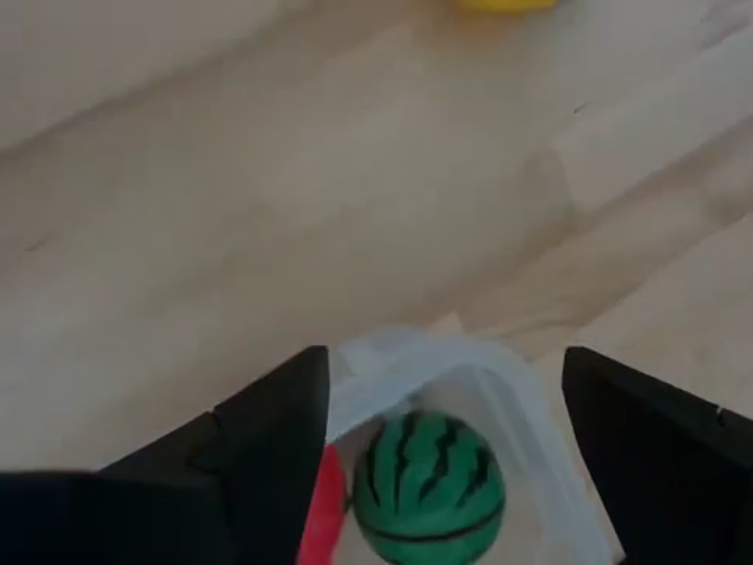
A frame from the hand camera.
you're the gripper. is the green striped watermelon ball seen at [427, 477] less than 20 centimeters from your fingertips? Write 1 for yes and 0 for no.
1
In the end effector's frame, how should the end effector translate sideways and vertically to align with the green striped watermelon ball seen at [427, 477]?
0.1 centimeters left / 6.9 centimeters down
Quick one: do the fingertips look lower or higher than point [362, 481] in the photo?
higher
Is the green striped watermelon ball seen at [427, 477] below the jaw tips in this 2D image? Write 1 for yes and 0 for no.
1
